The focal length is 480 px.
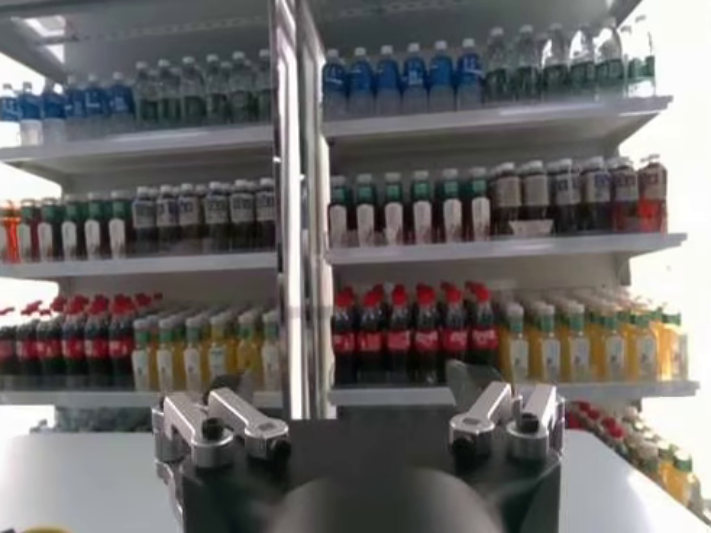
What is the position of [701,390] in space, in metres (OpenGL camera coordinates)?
(0.851, -0.305, -1.192)

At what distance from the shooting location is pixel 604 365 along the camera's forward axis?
1.171 meters

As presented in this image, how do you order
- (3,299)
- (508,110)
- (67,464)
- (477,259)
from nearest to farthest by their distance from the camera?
(67,464)
(508,110)
(477,259)
(3,299)

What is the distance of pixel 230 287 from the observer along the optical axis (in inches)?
64.19

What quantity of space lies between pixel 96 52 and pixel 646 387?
203.9cm

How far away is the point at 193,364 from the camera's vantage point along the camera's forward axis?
1274 mm

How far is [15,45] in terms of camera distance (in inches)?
59.49

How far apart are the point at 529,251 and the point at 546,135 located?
16.71 inches

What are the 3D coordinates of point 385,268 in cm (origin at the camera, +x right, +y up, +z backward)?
(9.8, -0.8, -156.9)

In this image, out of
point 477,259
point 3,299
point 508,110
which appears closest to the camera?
point 508,110

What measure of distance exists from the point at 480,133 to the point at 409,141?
19.7cm

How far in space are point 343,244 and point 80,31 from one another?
1256 mm

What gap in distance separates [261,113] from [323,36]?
1.454 feet

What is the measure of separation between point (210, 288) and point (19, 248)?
22.35 inches

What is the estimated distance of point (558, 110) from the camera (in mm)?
1251

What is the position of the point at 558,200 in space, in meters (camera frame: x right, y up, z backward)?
(0.514, 0.167, -1.232)

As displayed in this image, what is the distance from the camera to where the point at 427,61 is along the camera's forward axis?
4.387 feet

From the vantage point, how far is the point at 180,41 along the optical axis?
5.574 ft

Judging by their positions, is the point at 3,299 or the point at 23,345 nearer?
the point at 23,345

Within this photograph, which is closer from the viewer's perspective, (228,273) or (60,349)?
(60,349)

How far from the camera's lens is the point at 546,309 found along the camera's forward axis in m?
1.202

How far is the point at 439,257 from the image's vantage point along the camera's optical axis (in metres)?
1.217

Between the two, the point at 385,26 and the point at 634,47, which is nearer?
the point at 634,47
